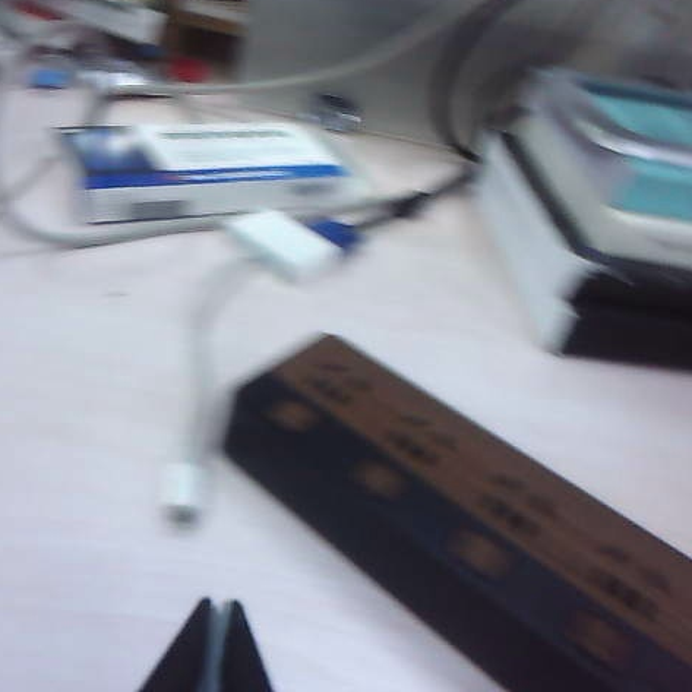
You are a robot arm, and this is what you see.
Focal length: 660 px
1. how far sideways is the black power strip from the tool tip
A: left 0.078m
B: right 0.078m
B
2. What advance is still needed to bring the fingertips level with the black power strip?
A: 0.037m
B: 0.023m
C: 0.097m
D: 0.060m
C
